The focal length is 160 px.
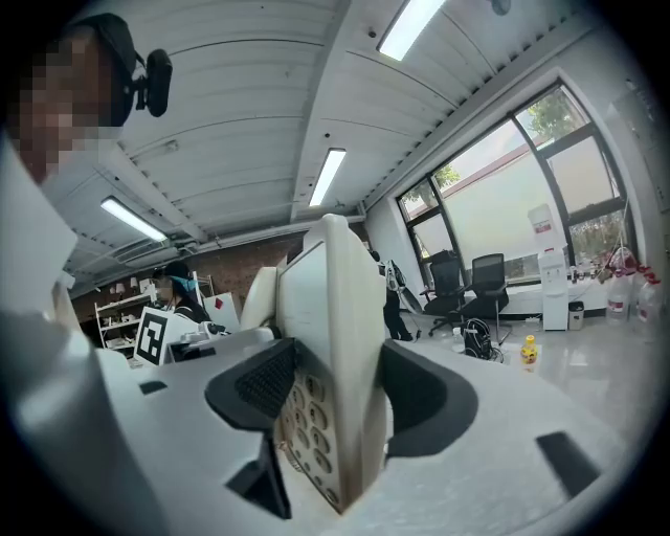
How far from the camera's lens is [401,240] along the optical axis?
315.8 cm

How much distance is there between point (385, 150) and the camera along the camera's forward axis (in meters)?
2.09

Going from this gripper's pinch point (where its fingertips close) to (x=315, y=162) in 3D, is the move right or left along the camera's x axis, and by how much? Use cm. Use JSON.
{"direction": "left", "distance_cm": 29.2}

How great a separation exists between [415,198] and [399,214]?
473mm

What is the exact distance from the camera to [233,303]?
92.05 inches

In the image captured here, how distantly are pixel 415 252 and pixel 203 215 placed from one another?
4.10 meters

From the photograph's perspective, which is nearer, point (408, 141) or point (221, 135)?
point (221, 135)

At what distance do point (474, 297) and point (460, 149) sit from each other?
89.70 inches

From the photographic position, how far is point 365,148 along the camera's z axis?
77.49 inches

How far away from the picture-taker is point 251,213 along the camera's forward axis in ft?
8.92

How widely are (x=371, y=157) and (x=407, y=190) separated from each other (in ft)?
4.14

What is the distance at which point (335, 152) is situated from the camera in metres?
1.49

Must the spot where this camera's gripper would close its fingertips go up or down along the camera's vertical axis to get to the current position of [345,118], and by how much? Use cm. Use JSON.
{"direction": "up", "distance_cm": 162.2}

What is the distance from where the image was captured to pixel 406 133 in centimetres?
177.4

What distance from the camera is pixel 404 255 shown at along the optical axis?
3.16 meters

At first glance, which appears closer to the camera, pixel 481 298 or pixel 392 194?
pixel 481 298

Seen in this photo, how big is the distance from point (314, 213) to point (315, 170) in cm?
148.4

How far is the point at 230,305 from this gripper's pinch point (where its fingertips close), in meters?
2.86

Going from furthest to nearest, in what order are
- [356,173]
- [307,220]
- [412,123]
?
[307,220]
[356,173]
[412,123]

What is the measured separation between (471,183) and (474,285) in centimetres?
154.0

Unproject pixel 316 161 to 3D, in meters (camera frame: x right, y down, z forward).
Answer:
(-0.282, -1.390, 2.001)

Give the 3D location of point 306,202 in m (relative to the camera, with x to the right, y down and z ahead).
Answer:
(-0.607, -1.156, 3.005)

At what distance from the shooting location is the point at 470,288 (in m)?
1.74

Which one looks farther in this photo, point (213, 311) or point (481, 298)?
point (213, 311)

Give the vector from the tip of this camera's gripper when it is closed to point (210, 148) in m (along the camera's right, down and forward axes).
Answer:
(-1.280, -1.206, 1.044)

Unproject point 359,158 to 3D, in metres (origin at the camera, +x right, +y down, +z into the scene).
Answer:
(0.351, -1.575, 2.180)

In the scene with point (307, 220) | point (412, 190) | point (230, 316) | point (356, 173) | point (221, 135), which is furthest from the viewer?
point (307, 220)
